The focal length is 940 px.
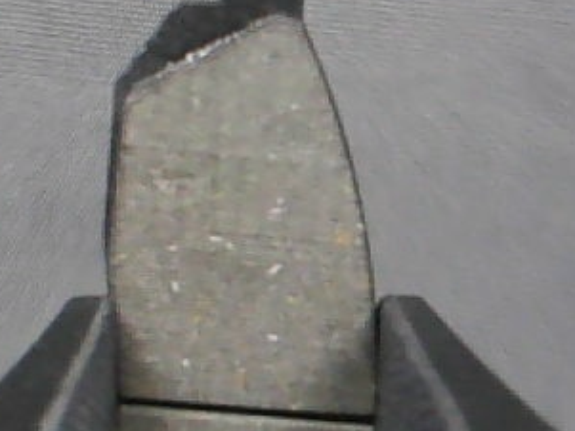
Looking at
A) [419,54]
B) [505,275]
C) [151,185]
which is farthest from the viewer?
[419,54]

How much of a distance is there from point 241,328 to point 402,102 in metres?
0.189

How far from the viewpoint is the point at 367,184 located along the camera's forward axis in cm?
29.3

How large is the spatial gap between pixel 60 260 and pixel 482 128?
5.37 inches

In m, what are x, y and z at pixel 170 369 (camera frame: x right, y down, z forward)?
(-0.015, 0.020, 0.123)

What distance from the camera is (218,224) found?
12.1 cm

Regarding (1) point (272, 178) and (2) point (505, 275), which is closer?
(1) point (272, 178)

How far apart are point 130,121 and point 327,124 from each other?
2.5cm

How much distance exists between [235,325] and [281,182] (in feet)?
0.063

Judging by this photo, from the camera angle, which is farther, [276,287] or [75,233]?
[75,233]

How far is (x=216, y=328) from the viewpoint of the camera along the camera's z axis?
12.2cm

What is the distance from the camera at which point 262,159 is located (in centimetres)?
12.1

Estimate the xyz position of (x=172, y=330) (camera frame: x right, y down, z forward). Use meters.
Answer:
(-0.015, 0.015, 0.122)

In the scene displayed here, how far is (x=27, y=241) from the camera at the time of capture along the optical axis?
29.3 cm

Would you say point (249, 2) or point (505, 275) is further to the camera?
point (249, 2)

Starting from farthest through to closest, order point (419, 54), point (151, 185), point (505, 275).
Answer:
point (419, 54), point (505, 275), point (151, 185)

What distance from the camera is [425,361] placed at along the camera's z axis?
101 millimetres

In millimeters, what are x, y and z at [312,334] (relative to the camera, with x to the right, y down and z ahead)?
(3, 15, 123)

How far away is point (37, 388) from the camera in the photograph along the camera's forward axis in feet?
0.305

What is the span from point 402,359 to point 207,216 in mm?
32

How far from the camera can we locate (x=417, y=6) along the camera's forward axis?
1.010 ft

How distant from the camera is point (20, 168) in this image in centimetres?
30.0

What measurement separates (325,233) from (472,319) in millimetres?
167
